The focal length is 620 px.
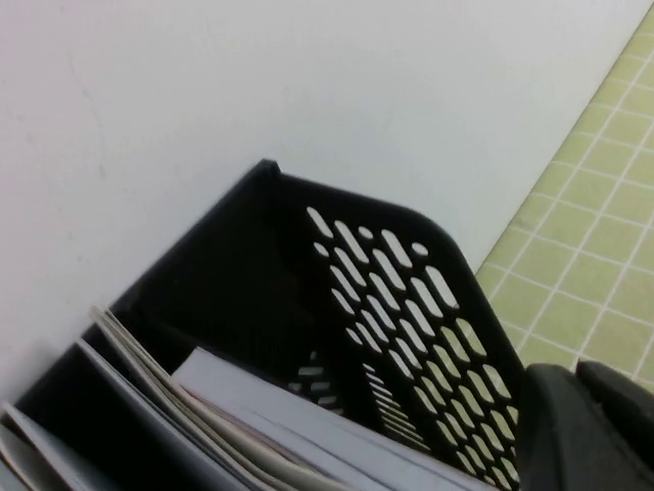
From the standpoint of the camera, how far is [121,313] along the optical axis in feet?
0.75

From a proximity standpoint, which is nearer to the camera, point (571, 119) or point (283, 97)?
point (283, 97)

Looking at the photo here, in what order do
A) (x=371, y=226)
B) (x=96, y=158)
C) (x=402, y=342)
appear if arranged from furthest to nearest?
1. (x=402, y=342)
2. (x=371, y=226)
3. (x=96, y=158)

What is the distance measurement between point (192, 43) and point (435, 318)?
0.15m

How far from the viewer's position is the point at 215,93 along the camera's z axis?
0.793ft

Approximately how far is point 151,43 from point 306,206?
0.297ft

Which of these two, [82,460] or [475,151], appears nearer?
[82,460]

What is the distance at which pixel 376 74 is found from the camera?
0.33 metres

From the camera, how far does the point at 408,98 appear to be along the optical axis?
1.185 ft

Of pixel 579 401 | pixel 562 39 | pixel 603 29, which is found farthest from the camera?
pixel 603 29

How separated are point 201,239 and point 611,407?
0.594ft

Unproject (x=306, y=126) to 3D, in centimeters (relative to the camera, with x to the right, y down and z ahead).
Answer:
(-1.1, -5.9, 28.9)

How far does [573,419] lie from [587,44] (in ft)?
2.00

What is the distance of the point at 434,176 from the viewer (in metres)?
0.42

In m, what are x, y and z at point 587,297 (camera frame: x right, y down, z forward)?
(0.222, 0.039, 0.539)

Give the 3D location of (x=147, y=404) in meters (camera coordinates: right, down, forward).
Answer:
(-0.062, 0.052, 0.215)

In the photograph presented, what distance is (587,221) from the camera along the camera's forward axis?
1.951 ft

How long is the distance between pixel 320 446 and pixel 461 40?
0.30 m

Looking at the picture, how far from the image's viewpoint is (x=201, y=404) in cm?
20.2

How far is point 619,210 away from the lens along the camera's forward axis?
1.951 ft

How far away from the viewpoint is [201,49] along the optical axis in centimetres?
23.1

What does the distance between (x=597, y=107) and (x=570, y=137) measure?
0.06 meters

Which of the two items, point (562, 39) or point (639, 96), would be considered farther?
point (639, 96)
